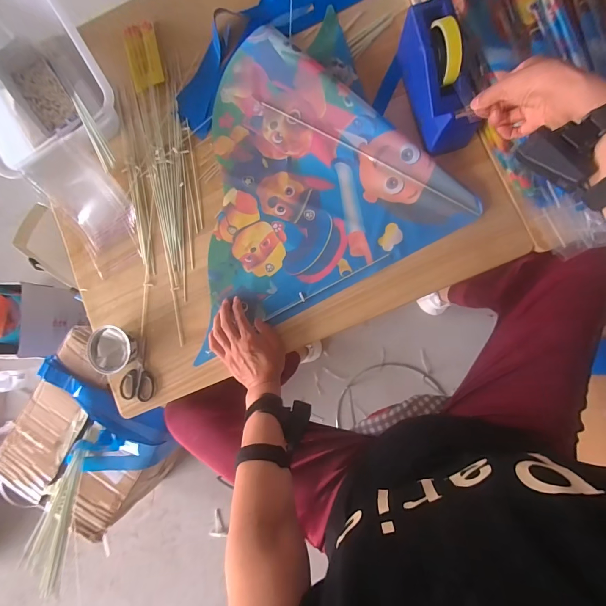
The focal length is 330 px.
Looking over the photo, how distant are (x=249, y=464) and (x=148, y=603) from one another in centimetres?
120.3

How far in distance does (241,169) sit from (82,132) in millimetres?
275

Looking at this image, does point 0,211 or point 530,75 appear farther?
point 0,211

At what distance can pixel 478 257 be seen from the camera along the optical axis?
566 millimetres

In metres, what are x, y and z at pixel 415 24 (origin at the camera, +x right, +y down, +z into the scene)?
(0.173, -0.429, 0.510)

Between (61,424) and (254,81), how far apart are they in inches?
36.91

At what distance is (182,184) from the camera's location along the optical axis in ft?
2.078

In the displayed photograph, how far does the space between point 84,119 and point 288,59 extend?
0.369m

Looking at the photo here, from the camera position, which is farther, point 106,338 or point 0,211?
point 0,211

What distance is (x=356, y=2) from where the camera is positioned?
633 mm

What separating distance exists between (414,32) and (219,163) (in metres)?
0.383

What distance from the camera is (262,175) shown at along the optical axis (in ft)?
2.023

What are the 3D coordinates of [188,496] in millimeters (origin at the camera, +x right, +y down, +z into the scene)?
(-398, 671, 1148)

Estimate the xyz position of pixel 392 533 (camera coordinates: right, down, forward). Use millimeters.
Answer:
(73, 187, 269)

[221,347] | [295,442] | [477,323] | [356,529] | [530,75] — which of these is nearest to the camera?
[356,529]

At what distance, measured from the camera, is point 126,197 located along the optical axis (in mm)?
642

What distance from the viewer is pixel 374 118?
22.53 inches

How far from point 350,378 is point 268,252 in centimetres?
64.7

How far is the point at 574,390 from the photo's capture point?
51.0cm

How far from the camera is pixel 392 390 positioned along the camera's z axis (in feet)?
3.460

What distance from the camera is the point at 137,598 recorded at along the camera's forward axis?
1.147m

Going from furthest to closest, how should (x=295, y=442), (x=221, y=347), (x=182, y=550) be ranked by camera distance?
(x=182, y=550) > (x=221, y=347) > (x=295, y=442)

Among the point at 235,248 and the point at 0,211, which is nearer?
the point at 235,248
